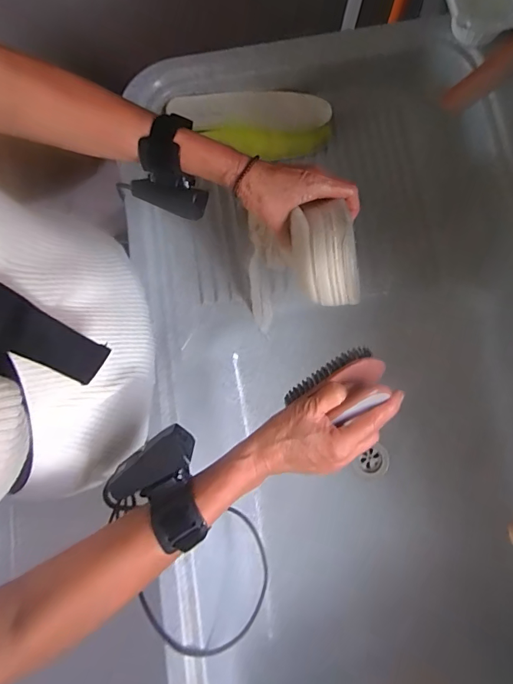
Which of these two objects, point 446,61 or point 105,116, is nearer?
point 105,116

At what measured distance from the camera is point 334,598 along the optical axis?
637mm

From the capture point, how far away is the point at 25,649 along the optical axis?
0.315m

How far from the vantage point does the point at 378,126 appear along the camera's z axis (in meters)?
0.547

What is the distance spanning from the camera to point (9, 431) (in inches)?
10.00

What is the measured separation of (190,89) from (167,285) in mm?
286

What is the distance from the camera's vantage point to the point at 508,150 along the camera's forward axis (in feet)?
1.517

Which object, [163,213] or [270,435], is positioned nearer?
[270,435]

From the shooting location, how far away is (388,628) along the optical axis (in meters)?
0.580

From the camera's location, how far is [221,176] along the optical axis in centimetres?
37.1

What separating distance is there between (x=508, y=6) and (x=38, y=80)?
1.857 feet

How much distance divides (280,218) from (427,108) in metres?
0.337

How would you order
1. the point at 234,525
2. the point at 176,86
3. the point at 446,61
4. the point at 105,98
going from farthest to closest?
the point at 234,525, the point at 176,86, the point at 446,61, the point at 105,98

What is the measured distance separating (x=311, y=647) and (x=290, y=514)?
7.62 inches

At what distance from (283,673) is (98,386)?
17.88 inches

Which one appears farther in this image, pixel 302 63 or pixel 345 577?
pixel 345 577

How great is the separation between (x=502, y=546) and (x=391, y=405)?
15.31 inches

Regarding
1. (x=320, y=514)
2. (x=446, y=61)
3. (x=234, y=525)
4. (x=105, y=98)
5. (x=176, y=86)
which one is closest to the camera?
(x=105, y=98)

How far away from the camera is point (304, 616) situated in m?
0.630

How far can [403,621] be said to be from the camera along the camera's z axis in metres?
0.579

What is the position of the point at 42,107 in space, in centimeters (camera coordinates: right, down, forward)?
(-16.2, -19.0, 32.5)

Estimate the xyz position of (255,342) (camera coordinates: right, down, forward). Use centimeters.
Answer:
(1.0, -0.8, 65.8)

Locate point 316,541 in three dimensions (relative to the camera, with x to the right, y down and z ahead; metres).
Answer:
(0.115, 0.321, 0.709)
